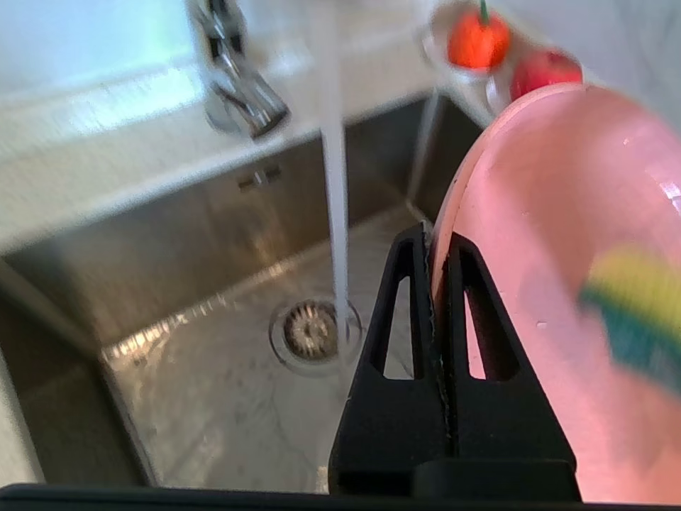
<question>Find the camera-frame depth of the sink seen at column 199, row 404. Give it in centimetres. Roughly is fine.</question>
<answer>58</answer>
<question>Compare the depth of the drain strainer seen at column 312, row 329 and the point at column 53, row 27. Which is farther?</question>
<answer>drain strainer seen at column 312, row 329</answer>
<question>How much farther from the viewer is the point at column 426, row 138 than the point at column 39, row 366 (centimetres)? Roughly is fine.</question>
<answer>22</answer>
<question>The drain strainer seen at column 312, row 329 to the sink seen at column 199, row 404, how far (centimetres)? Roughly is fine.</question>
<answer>17</answer>
